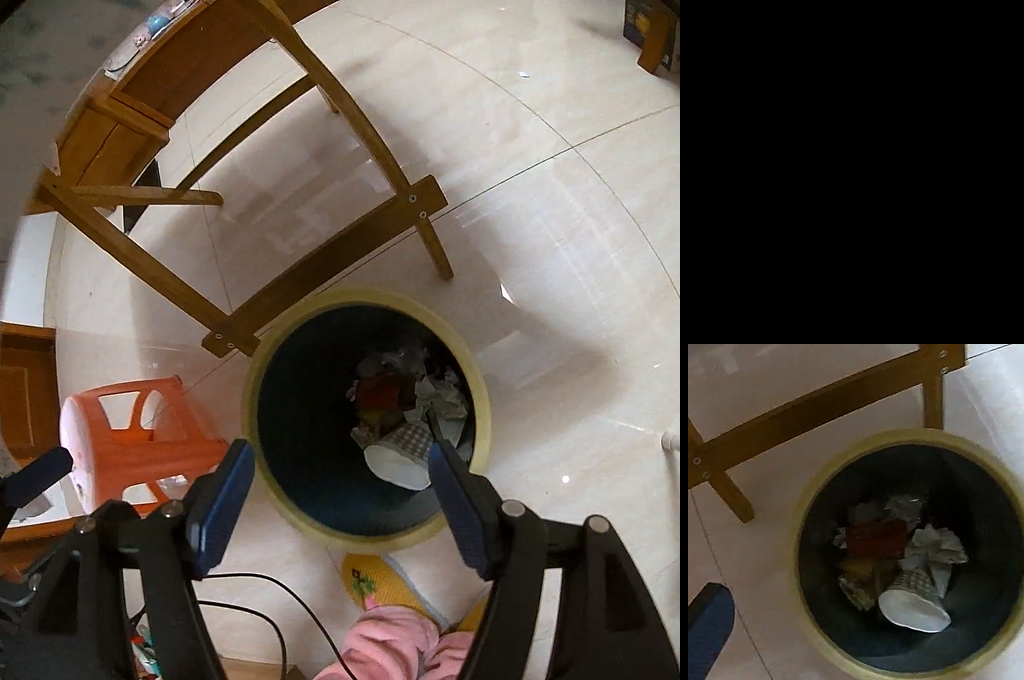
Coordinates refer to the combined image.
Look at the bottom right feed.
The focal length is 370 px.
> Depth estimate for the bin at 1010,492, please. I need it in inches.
Somewhere near 12.9in.
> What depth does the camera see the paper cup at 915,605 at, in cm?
I'd estimate 41.6cm.
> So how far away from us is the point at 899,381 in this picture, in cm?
It's roughly 43.8cm from the lens.
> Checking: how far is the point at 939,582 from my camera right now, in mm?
Approximately 481mm.
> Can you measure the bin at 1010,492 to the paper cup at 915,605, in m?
That's roughly 0.174m.
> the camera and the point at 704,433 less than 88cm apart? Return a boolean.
true
